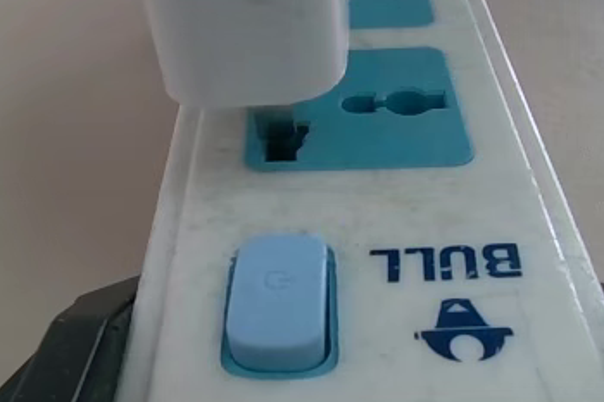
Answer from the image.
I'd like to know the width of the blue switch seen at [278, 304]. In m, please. about 0.011 m
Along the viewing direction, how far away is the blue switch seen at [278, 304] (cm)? about 7.5 cm
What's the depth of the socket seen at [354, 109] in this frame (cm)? about 10.9 cm
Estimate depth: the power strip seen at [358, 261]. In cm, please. about 8.3 cm
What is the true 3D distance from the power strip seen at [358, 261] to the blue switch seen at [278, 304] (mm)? about 14 mm
